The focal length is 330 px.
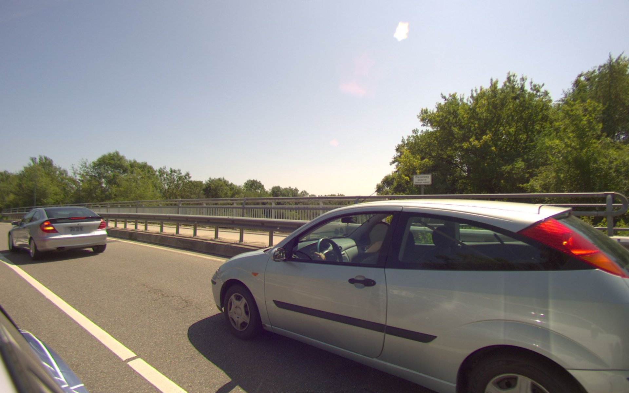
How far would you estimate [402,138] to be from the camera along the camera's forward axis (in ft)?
86.6

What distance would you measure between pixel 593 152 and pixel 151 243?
59.3ft

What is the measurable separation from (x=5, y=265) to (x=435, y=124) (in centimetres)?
2206

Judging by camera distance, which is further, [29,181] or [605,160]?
[29,181]

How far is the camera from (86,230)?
8.22m

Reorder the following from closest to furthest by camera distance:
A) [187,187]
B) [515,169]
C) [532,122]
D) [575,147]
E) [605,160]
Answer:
[605,160]
[575,147]
[515,169]
[532,122]
[187,187]

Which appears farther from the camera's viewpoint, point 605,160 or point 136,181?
point 136,181

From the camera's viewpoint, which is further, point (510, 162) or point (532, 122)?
point (532, 122)

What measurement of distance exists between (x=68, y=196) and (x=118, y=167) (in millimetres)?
13999

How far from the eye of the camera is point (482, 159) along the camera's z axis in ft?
62.2

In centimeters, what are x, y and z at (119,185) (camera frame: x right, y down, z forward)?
(-2682, -140, 4608)

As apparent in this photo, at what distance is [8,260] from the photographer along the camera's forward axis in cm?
872

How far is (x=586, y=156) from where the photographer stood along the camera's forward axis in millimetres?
12541

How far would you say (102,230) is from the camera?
852 centimetres

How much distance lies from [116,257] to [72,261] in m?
0.96

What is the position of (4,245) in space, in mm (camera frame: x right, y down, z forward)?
(-11393, 1837, 12219)

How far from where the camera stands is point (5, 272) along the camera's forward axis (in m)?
7.13

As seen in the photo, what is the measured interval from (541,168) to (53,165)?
256ft

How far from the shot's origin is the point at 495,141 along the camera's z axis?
21.5m

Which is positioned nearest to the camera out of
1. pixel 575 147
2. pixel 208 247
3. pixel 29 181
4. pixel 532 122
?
pixel 208 247

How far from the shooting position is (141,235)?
501 inches

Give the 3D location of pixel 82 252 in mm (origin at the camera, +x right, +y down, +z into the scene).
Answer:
(-5723, 1402, 8248)

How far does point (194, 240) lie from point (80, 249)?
302cm
